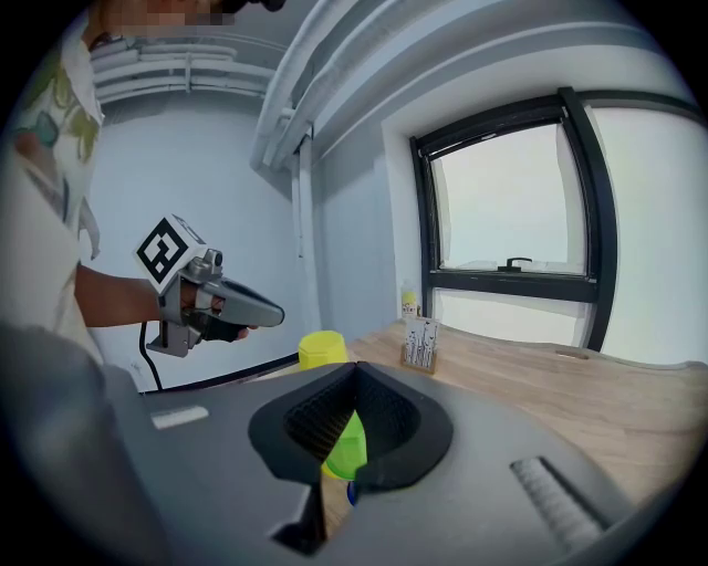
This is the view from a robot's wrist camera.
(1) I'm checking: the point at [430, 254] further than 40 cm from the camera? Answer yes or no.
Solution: Yes.
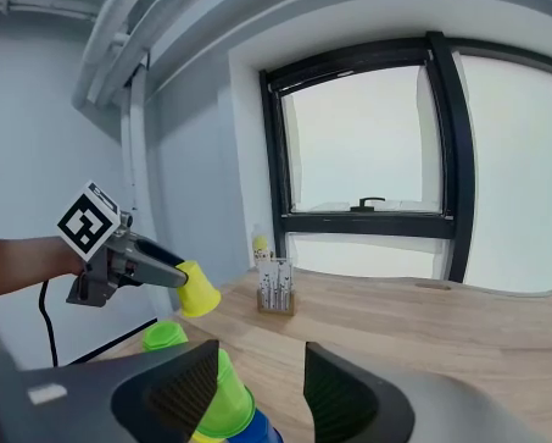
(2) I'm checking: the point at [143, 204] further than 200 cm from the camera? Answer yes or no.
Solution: No.
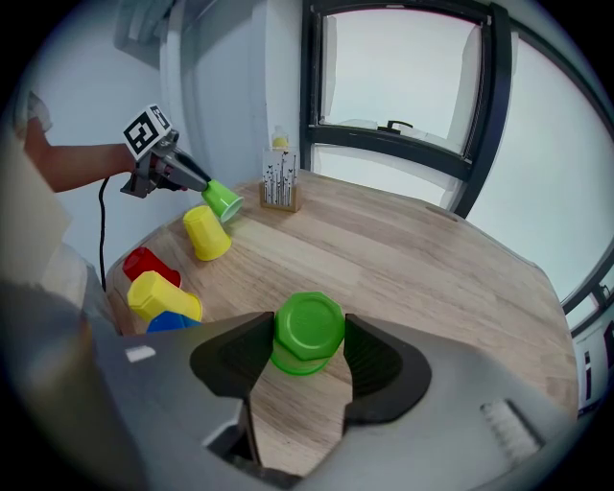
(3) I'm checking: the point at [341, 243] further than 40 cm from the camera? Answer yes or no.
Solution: No.
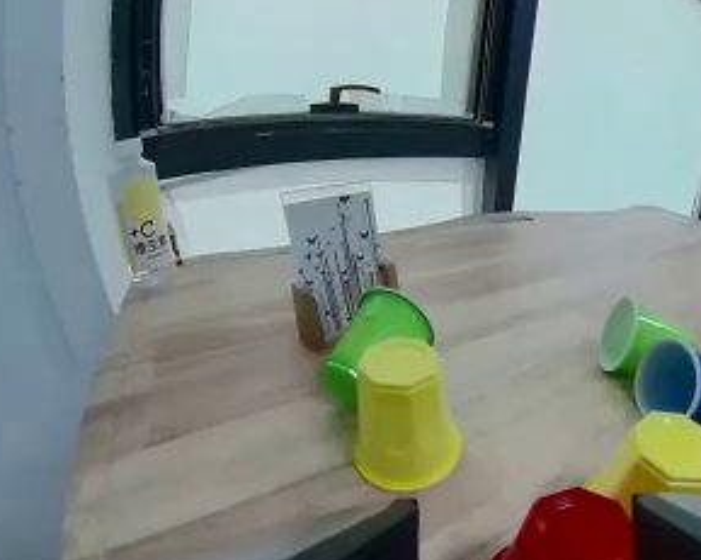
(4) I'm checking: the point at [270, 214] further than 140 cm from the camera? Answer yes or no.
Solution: No.
